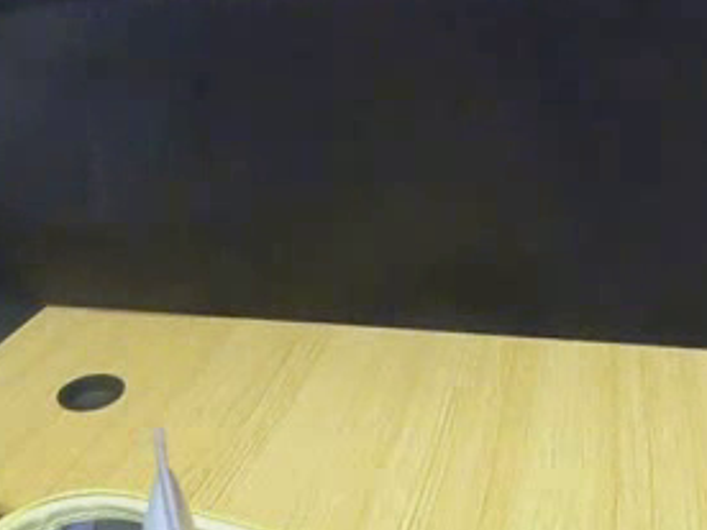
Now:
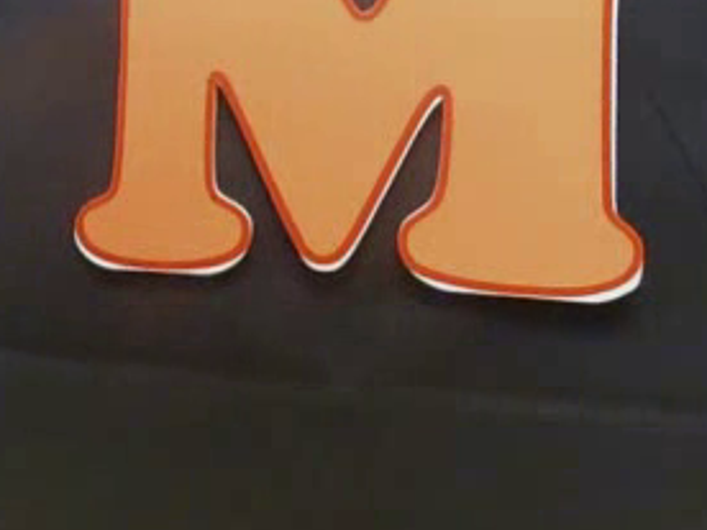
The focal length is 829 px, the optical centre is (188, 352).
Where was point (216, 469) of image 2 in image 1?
[523, 95]
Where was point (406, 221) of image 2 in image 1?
out of view
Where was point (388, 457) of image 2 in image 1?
out of view
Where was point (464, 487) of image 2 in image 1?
out of view
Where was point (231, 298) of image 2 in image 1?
out of view
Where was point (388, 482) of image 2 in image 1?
out of view
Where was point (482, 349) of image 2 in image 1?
out of view
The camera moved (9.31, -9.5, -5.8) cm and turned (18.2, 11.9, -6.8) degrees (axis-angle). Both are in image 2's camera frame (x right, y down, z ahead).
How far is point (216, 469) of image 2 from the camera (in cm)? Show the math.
In image 1: (523, 95)
Lens distortion: too large to triangulate
Estimated depth ~ 57.3 cm
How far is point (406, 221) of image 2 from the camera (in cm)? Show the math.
In image 1: out of view, so can't triangulate
Estimated depth ~ 47.5 cm
